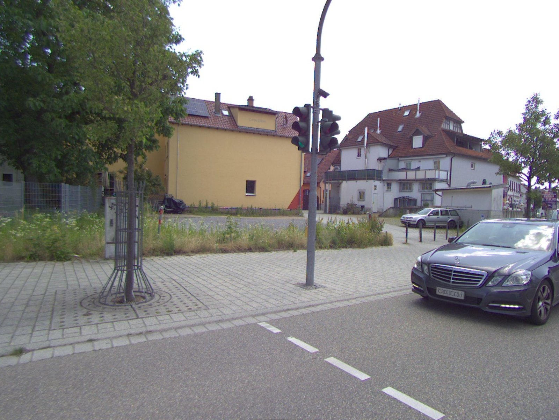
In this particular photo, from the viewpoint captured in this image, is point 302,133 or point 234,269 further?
point 234,269

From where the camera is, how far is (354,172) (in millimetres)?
40251

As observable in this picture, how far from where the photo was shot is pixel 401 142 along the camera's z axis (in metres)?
43.1

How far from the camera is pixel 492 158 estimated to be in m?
15.3

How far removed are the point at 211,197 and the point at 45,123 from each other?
13738 mm

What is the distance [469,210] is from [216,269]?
75.3 feet

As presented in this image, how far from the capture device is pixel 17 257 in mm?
7905

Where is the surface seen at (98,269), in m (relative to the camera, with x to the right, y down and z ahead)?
(-3.79, 1.19, 7.18)

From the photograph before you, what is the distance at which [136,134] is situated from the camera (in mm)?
5260

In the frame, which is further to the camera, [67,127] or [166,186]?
[166,186]

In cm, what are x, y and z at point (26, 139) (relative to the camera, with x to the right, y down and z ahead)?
(-1117, -297, 1519)

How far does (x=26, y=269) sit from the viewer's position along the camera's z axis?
22.5ft

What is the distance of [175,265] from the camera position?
25.9 ft

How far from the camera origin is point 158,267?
7584 millimetres

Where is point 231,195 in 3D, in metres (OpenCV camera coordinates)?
(-3.98, -1.17, 28.60)

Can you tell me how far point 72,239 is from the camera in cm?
889

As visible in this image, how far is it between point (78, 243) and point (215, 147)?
781 inches

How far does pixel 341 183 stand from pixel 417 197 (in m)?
8.67

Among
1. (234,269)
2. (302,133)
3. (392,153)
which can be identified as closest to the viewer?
(302,133)

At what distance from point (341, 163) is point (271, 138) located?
58.8 ft

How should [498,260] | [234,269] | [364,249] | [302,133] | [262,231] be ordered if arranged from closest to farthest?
[498,260]
[302,133]
[234,269]
[364,249]
[262,231]

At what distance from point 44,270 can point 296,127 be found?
5.68 m

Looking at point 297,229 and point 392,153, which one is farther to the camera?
point 392,153
